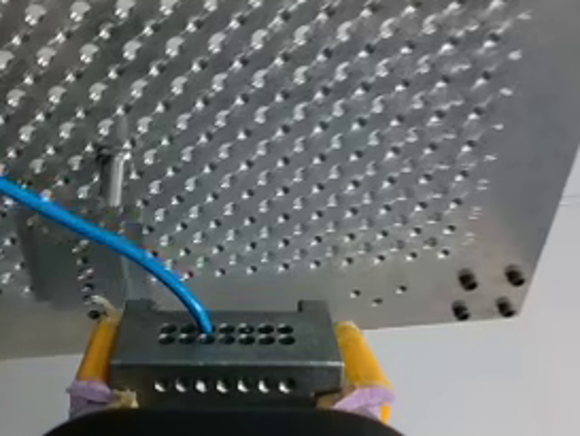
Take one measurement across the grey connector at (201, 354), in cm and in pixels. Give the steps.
Actual span ≈ 4.2 cm
Edge pixels: (111, 354), (340, 354)
Span in pixels = 340 - 111 = 229 px
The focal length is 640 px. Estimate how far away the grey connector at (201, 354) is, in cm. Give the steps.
Depth = focal length × actual span / span in pixels = 640 × 4.2 / 229 = 11.7 cm
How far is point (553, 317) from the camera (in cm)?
80.8
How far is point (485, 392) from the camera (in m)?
0.77
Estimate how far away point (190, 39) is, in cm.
29.1
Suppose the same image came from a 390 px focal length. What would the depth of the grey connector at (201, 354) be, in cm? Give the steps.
Depth = focal length × actual span / span in pixels = 390 × 4.2 / 229 = 7.2 cm
